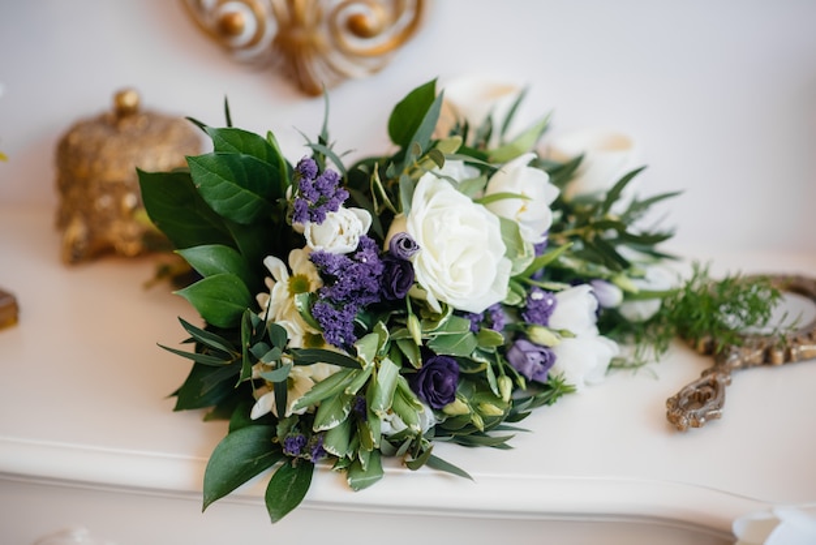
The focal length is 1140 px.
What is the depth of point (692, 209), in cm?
94.6
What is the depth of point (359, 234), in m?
0.659
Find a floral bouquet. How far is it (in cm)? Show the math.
Location: (400, 295)
Endpoints: (181, 321), (750, 290)
Apparent size = sqrt((750 - 181)^2 + (321 - 290)^2) = 570 px
Physical size ≈ 34.0 cm
Depth = focal length * physical size / apparent size = 1140 * 34.0 / 570 = 68.0 cm
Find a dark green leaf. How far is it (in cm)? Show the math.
Location: (180, 210)
Endpoints: (138, 171), (231, 244)
Apparent size = sqrt((231 - 138)^2 + (244 - 171)^2) = 118 px
Physical size ≈ 7.6 cm
Depth = focal length * physical size / apparent size = 1140 * 7.6 / 118 = 73.4 cm
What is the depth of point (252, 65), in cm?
93.7
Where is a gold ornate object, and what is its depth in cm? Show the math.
Location: (115, 176)
Endpoints: (69, 262), (149, 112)
Apparent size = sqrt((149 - 69)^2 + (262 - 112)^2) = 170 px
Physical size ≈ 13.5 cm
Depth = focal length * physical size / apparent size = 1140 * 13.5 / 170 = 90.5 cm
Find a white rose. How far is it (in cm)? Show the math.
Location: (456, 248)
Endpoints: (424, 175), (484, 309)
Apparent size = sqrt((484 - 424)^2 + (309 - 175)^2) = 147 px
Physical size ≈ 8.5 cm
Depth = focal length * physical size / apparent size = 1140 * 8.5 / 147 = 65.9 cm
